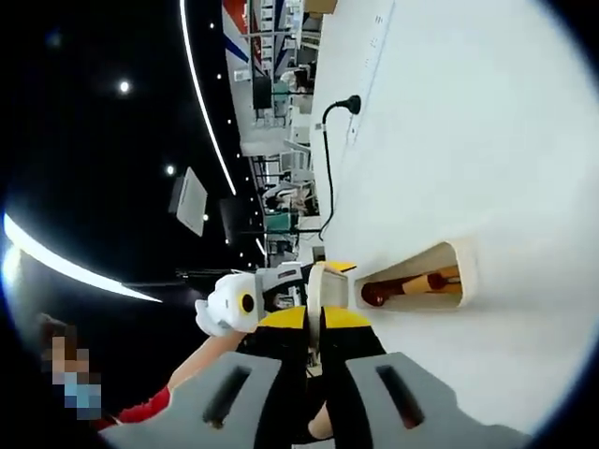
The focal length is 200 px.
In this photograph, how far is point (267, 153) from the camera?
19.384 ft

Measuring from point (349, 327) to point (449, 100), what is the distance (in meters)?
0.180

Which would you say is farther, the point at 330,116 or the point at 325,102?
the point at 325,102

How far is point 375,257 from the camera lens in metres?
0.290

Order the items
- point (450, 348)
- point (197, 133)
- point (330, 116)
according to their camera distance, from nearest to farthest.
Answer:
1. point (450, 348)
2. point (330, 116)
3. point (197, 133)

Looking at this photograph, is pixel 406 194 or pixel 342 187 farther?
pixel 342 187

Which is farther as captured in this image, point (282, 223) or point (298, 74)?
point (298, 74)

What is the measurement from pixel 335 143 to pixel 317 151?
1.009ft

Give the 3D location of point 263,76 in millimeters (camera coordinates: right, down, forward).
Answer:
(-1433, -4253, 4757)

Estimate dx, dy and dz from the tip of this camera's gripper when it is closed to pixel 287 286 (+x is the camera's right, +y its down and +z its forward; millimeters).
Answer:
(-41, 36, 115)

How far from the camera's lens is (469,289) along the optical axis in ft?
0.288

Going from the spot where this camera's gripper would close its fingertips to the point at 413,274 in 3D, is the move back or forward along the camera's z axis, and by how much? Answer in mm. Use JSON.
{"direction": "forward", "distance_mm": 37}

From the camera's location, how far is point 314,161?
2.993 feet

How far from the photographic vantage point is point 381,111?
234mm

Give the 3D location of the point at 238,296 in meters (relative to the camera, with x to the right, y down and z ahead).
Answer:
(-0.079, 0.087, 0.193)

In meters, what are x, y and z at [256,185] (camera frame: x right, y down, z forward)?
(-1.708, -0.976, 6.058)

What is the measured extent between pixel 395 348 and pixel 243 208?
7.054 feet

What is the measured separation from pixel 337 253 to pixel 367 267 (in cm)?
21.2

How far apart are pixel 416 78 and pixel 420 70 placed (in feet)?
0.038

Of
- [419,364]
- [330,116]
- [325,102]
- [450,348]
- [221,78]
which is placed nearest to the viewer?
[450,348]

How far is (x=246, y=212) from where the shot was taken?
7.044ft

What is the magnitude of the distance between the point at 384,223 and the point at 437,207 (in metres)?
0.112

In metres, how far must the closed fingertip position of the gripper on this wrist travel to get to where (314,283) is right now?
0.021

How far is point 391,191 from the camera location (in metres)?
0.236

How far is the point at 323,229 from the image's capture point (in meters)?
0.726

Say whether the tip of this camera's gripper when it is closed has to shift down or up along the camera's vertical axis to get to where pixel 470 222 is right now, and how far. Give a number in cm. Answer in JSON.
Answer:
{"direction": "up", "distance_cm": 5.1}

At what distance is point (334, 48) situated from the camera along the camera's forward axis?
397 mm
